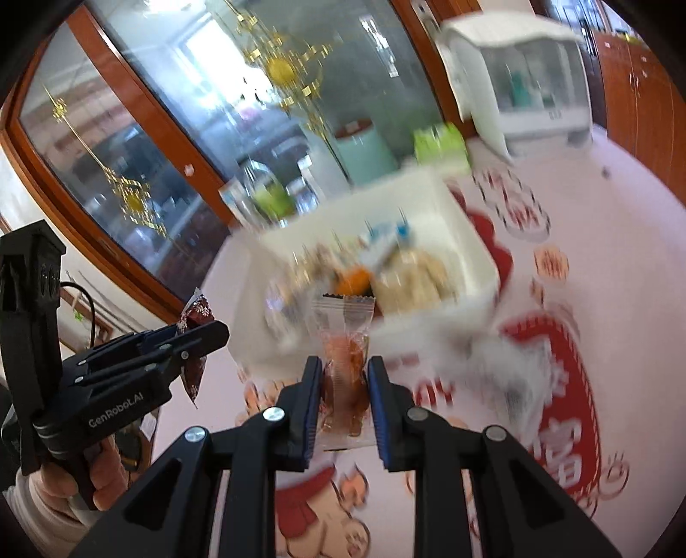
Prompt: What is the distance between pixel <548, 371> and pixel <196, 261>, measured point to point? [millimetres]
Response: 1681

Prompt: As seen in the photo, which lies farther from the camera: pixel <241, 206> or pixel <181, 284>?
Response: pixel <181, 284>

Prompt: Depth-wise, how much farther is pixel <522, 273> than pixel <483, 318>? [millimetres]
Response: 42

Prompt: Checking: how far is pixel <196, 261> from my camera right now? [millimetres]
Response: 1421

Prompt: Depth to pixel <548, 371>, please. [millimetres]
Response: 198

